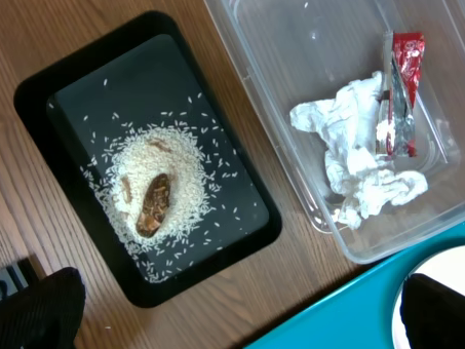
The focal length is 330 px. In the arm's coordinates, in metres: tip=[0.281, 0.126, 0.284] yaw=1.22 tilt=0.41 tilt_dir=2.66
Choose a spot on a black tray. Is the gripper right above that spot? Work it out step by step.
Black tray: pixel (139, 59)
Going straight down, the gripper lands at: (229, 186)
Error right in the picture: about -0.101 m
Error up in the picture: about 0.141 m
Picture right, in the arm's axes = (cos(yaw), sin(yaw)) = (cos(1.22), sin(1.22)) = (0.344, 0.939)
Picture up, in the arm's axes = (-sin(yaw), cos(yaw)) = (-0.939, 0.344)
Move = error right * picture right + error up * picture up = -0.101 * (0.344, 0.939) + 0.141 * (-0.939, 0.344) = (-0.167, -0.046) m
Target = tip + move = (0.281, 0.126) + (-0.167, -0.046) = (0.114, 0.080) m
Distance to move = sqrt((-0.167)^2 + (-0.046)^2) = 0.173 m
Lined up (within 0.02 m)? 0.173 >= 0.02, so no
